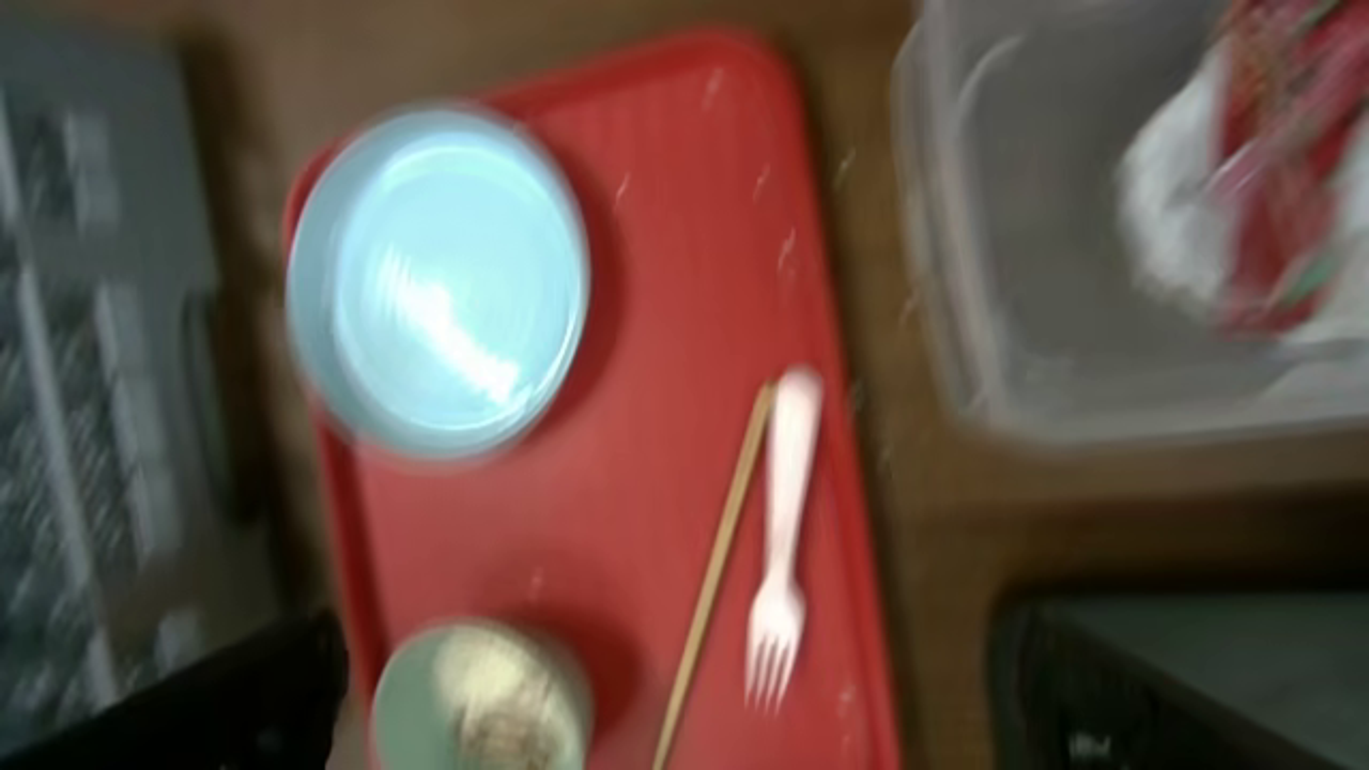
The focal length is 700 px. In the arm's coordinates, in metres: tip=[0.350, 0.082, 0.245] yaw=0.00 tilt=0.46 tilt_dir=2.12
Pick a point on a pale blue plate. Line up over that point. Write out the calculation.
Pale blue plate: pixel (439, 259)
Spot straight below the gripper: (808, 434)
Offset right in the picture ≈ -0.204 m
Offset up in the picture ≈ 0.091 m
Picture right, in the arm's axes = (cos(yaw), sin(yaw)) = (cos(0.00), sin(0.00)) = (1.000, 0.000)
Picture up, in the arm's axes = (-sin(yaw), cos(yaw)) = (0.000, 1.000)
Move = offset right × picture right + offset up × picture up = -0.204 × (1.000, 0.000) + 0.091 × (0.000, 1.000) = (-0.204, 0.091) m
New position = tip + move = (0.350, 0.082) + (-0.204, 0.091) = (0.146, 0.173) m
Distance to move = √((-0.204)² + 0.091²) = 0.223 m
Already lined up (within 0.02 m)? 0.223 ≥ 0.02, so no
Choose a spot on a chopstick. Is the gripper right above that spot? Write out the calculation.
Chopstick: pixel (754, 437)
Spot straight below the gripper: (808, 434)
Offset right in the picture ≈ -0.028 m
Offset up in the picture ≈ -0.003 m
Picture right, in the arm's axes = (cos(yaw), sin(yaw)) = (cos(0.00), sin(0.00)) = (1.000, 0.000)
Picture up, in the arm's axes = (-sin(yaw), cos(yaw)) = (0.000, 1.000)
Move = offset right × picture right + offset up × picture up = -0.028 × (1.000, 0.000) + (-0.003) × (0.000, 1.000) = (-0.028, -0.003) m
New position = tip + move = (0.350, 0.082) + (-0.028, -0.003) = (0.322, 0.079) m
Distance to move = √((-0.028)² + (-0.003)²) = 0.028 m
Lined up (within 0.02 m)? 0.028 ≥ 0.02, so no
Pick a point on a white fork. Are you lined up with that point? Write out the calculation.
White fork: pixel (777, 608)
Spot straight below the gripper: (808, 434)
Offset right in the picture ≈ -0.015 m
Offset up in the picture ≈ -0.087 m
Picture right, in the arm's axes = (cos(yaw), sin(yaw)) = (cos(0.00), sin(0.00)) = (1.000, 0.000)
Picture up, in the arm's axes = (-sin(yaw), cos(yaw)) = (0.000, 1.000)
Move = offset right × picture right + offset up × picture up = -0.015 × (1.000, 0.000) + (-0.087) × (0.000, 1.000) = (-0.015, -0.087) m
New position = tip + move = (0.350, 0.082) + (-0.015, -0.087) = (0.335, -0.005) m
Distance to move = √((-0.015)² + (-0.087)²) = 0.088 m
Lined up (within 0.02 m)? 0.088 ≥ 0.02, so no
